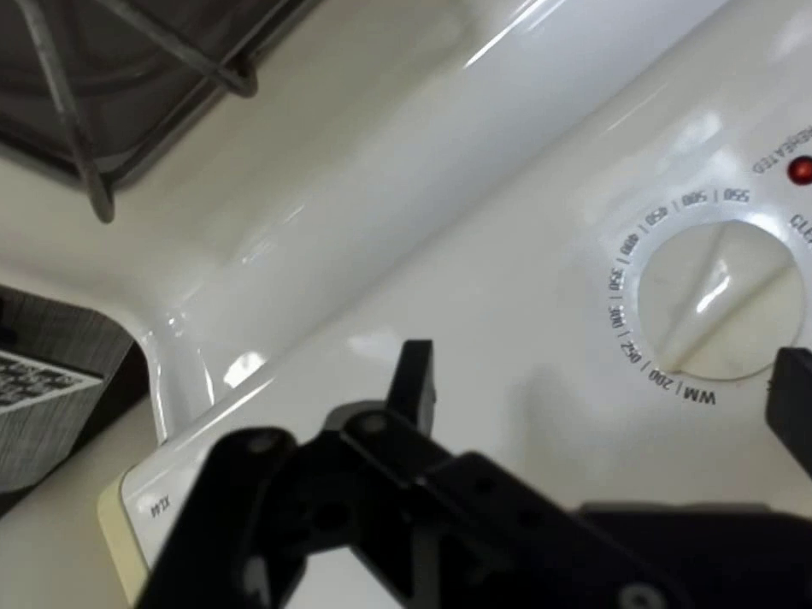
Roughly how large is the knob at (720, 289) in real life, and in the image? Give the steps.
Real span ≈ 5.1 cm
Edges: (720, 222), (720, 379)
Apparent span = 379 − 222 = 157 px
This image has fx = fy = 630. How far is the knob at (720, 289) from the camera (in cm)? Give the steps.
Depth = focal length × real span / apparent span = 630 × 5.1 / 157 = 20.5 cm
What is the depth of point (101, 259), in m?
0.361
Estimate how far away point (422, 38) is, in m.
0.325
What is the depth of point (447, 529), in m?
0.088
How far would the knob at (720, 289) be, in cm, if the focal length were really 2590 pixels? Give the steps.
Depth = focal length × real span / apparent span = 2590 × 5.1 / 157 = 84.1 cm
